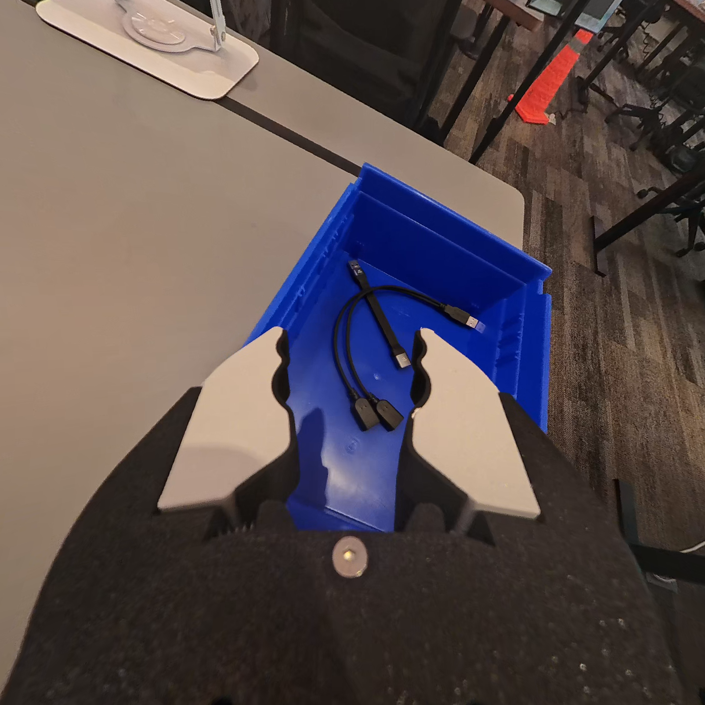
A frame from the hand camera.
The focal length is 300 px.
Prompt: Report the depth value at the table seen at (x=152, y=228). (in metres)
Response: About 0.297 m.

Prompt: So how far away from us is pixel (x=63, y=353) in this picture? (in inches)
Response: About 9.2 in.

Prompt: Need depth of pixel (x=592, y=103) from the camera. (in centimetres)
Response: About 308.5 cm.

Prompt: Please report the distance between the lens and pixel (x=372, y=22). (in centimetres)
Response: About 86.0 cm.

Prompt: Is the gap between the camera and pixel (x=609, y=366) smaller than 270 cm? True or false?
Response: True.

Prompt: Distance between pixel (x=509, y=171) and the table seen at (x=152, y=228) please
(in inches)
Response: About 96.3 in.

